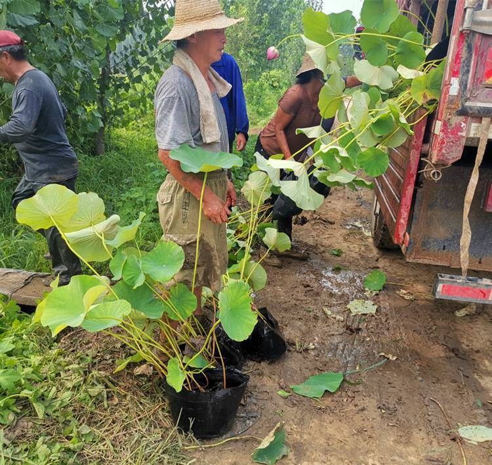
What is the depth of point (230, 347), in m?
2.55
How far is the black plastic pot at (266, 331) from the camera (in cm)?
277.0
